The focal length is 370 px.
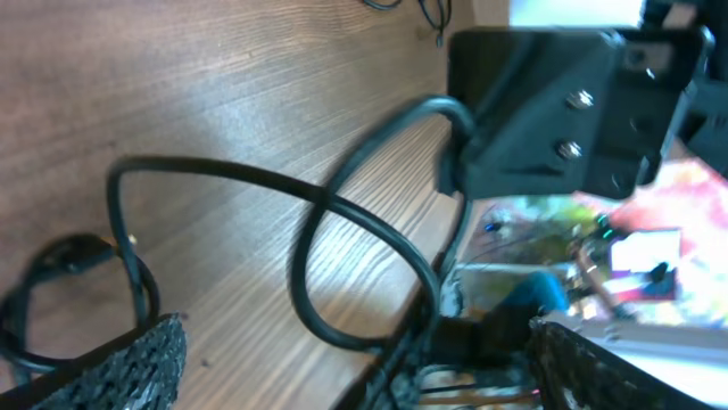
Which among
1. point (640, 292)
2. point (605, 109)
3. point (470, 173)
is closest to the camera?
point (470, 173)

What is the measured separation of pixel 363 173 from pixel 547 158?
27.2cm

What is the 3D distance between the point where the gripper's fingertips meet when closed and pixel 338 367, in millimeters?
304

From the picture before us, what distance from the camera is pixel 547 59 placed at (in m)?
0.136

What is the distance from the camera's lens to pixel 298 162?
1.082 feet

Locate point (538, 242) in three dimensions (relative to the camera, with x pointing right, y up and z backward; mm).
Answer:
(1155, -238, -2441)

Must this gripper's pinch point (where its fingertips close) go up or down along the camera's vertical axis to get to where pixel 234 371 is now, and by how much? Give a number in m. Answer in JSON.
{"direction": "down", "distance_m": 0.089}

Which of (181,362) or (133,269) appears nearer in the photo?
(181,362)

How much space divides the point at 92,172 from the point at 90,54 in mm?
65

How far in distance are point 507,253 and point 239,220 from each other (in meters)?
2.499

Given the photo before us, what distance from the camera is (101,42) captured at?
20.5cm

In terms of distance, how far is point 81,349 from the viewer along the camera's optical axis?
195 mm

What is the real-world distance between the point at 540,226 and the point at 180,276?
256.1 centimetres

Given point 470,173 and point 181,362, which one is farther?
point 470,173

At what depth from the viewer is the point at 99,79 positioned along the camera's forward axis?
0.204 metres

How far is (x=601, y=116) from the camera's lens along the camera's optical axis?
0.150 metres

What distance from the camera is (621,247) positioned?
218.5 cm

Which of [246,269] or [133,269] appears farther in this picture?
[246,269]

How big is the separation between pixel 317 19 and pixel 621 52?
0.284 m

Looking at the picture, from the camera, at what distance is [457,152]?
12.4cm

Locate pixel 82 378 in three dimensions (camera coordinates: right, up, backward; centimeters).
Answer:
(-4.8, -3.0, -6.2)

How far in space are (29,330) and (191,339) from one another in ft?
0.286

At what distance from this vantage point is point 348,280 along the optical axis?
0.386 meters

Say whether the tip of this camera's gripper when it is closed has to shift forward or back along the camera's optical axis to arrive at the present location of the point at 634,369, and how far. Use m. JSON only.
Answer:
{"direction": "back", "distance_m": 0.027}

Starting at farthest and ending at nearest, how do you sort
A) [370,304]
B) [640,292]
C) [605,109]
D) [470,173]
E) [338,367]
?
[640,292] → [370,304] → [338,367] → [605,109] → [470,173]

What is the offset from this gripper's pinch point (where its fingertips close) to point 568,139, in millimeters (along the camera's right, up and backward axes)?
(84, 61, -55)

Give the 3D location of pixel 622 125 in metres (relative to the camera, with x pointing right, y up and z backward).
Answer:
(0.107, 0.033, -0.151)
